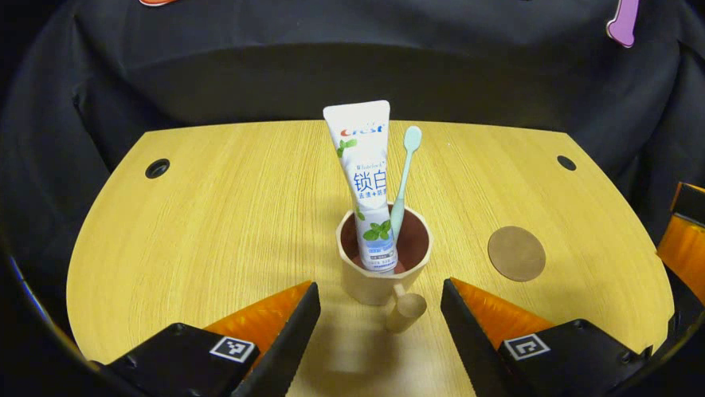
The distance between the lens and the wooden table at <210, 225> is 30 cm.
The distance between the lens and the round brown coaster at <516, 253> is 27 cm.
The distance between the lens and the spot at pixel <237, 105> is 45 cm.
